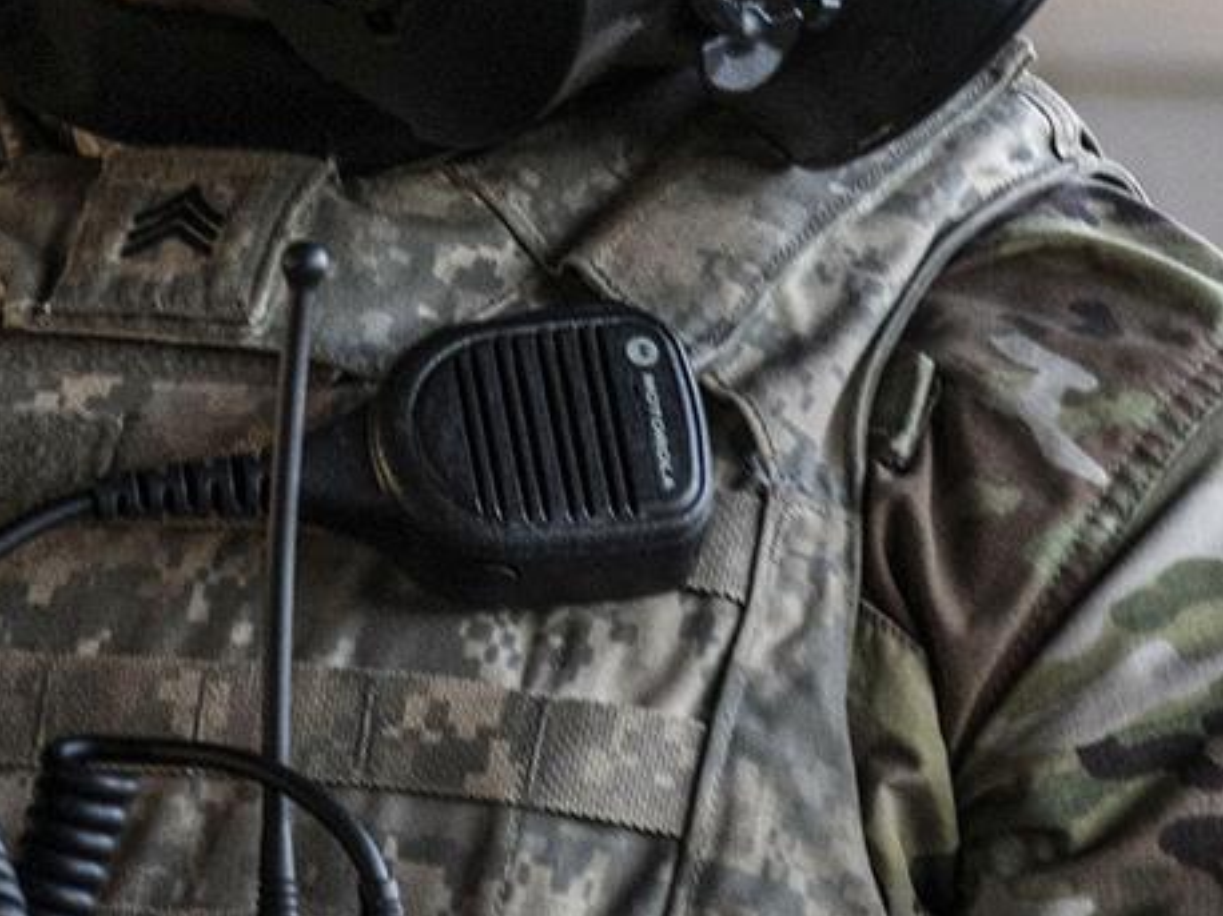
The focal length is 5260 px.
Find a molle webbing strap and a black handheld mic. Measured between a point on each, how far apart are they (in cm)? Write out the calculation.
Molle webbing strap: pixel (201, 709), depth ≈ 110.6 cm
Black handheld mic: pixel (498, 460), depth ≈ 109.5 cm
Offset in the image plane ≈ 8.2 cm
Depth offset = 110.6 - 109.5 = 1.1 cm
Distance = sqrt(offset in the image plane^2 + depth offset^2) = sqrt(8.2^2 + 1.1^2) = 8.3 cm
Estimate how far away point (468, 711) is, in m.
1.095
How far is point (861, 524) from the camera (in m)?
1.115
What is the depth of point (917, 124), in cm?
115.3
